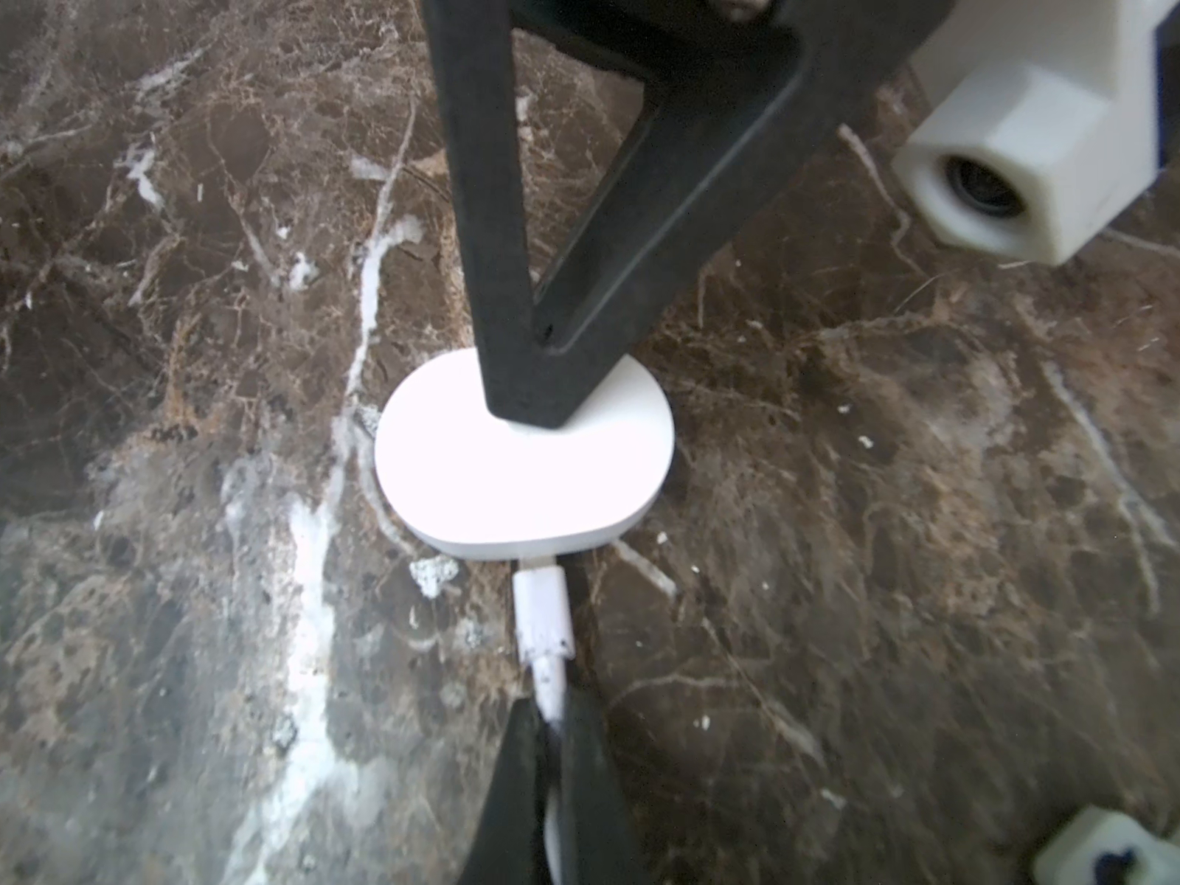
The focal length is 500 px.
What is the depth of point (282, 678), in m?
0.103
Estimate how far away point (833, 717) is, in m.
0.101
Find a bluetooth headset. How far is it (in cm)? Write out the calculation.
Pixel: (521, 476)
Edges: (374, 449), (670, 465)
Size in the image = √((670 - 374)² + (465 - 449)²) = 296 px
Physical size ≈ 5.8 cm
Depth = focal length × physical size / size in the image = 500 × 5.8 / 296 = 9.8 cm
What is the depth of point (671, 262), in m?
0.077
